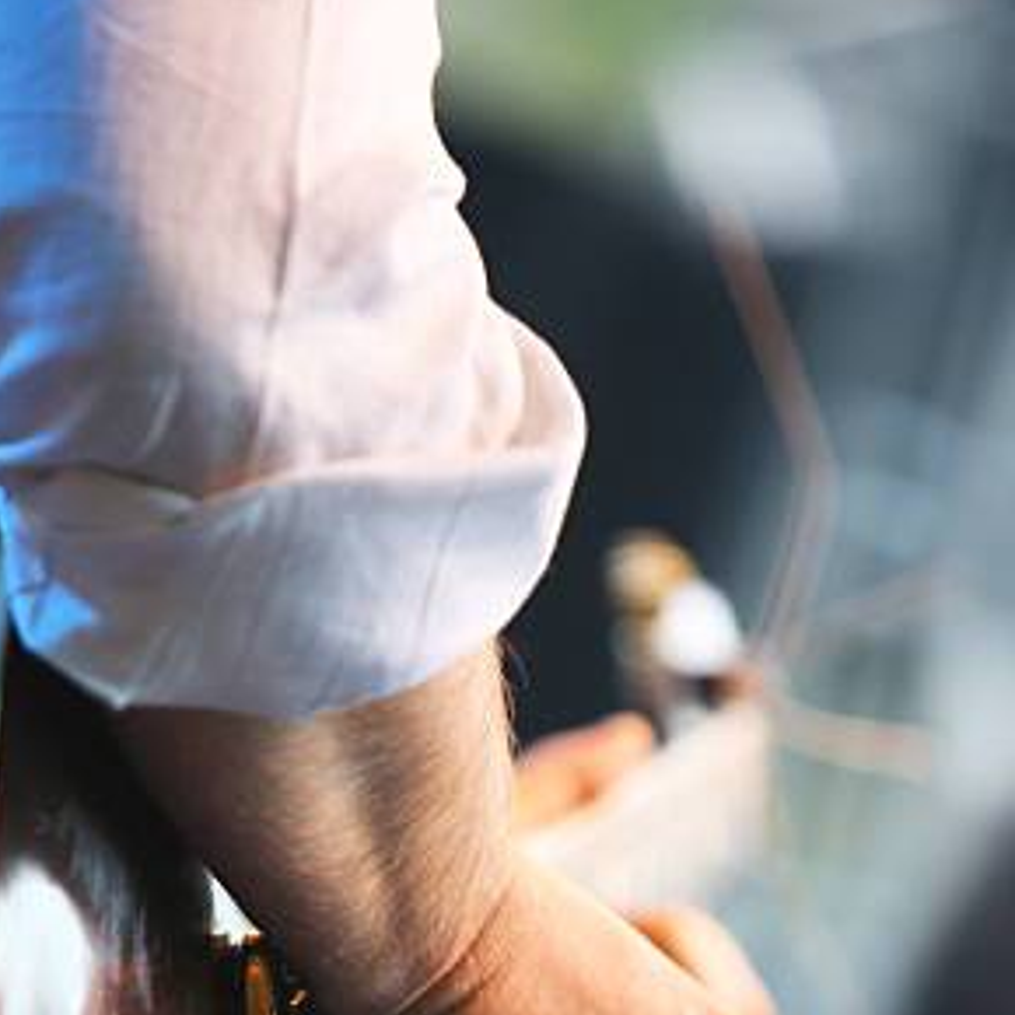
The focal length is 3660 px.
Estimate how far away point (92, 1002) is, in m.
0.96
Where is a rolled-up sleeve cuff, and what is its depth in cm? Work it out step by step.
Pixel: (295, 568)
Opposite edges: (22, 624), (561, 512)
Apparent span = sqrt((561 - 22)**2 + (624 - 512)**2) = 551 px
True span ~ 13.0 cm
Depth = focal length * true span / apparent span = 3660 * 13.0 / 551 = 86.4 cm
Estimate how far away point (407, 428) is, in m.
0.86
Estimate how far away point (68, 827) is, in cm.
95.3
